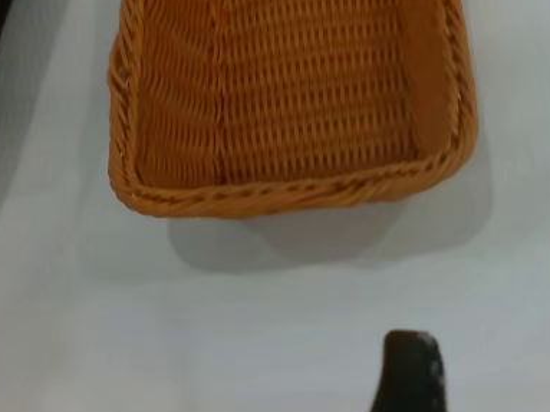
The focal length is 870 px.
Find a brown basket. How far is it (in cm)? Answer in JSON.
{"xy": [290, 63], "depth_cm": 57.1}
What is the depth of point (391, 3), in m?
0.580
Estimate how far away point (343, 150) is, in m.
0.534
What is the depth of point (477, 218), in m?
0.508
